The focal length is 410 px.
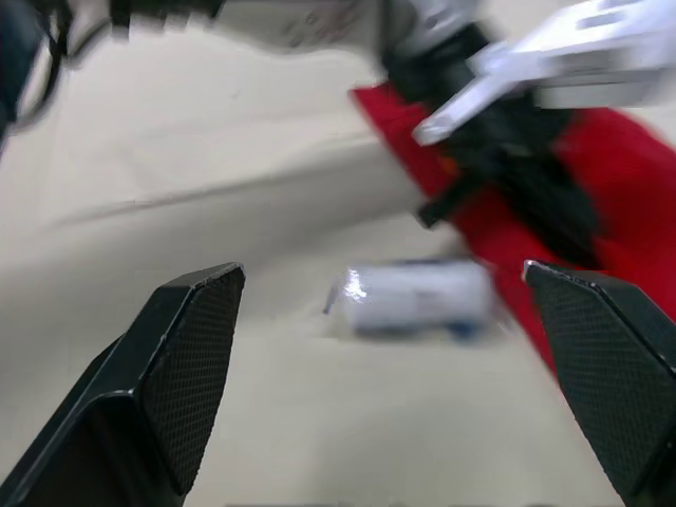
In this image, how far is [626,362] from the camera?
0.07 metres

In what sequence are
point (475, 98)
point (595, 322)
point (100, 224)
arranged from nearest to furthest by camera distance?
1. point (595, 322)
2. point (475, 98)
3. point (100, 224)

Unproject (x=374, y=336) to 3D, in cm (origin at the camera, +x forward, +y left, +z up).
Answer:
(18.8, -1.6, -3.7)

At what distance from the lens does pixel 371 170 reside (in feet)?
0.88

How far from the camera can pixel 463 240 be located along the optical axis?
0.23m

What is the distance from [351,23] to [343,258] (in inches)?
4.59

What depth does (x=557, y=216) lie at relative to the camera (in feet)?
0.66

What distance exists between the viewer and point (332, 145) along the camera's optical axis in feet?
0.94

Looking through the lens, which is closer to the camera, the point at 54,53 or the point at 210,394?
the point at 210,394

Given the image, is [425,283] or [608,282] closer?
[608,282]

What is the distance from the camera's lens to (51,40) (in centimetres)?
20.3

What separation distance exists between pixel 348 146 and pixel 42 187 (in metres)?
0.19

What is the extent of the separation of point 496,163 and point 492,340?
0.08m

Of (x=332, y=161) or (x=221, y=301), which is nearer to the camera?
(x=221, y=301)

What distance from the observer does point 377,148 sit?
0.29 m

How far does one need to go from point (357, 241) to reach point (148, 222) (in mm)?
119

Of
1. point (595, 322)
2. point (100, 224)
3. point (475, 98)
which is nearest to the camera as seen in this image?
point (595, 322)

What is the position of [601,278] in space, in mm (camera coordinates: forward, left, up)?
(78, -50, -5)

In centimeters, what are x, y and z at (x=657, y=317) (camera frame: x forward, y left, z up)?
(6.6, -5.1, -1.0)

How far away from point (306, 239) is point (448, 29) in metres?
0.12

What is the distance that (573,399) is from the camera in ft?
0.27

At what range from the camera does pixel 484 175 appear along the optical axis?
0.652 feet

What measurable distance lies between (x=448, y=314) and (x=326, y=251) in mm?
69
